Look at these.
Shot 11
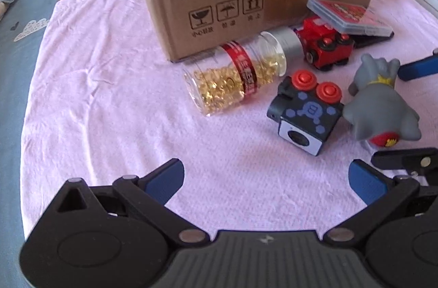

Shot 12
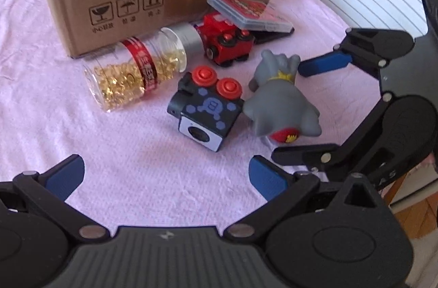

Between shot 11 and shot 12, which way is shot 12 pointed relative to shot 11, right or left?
Right

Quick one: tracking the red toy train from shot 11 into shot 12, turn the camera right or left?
Left

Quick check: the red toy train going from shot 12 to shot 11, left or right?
Right

